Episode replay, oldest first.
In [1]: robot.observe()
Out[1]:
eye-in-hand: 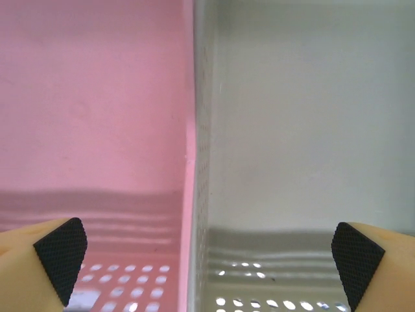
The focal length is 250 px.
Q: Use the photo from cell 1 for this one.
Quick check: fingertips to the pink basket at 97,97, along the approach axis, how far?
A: 14.8 cm
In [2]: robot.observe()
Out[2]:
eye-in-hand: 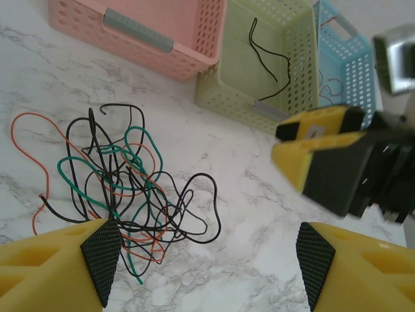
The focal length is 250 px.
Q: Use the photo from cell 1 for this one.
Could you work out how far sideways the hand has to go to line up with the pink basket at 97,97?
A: left by 10.0 cm
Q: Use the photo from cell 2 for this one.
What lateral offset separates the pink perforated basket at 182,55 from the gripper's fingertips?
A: left by 3.7 cm
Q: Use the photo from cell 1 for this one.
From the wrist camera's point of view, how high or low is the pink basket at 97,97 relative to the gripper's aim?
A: up by 0.8 cm
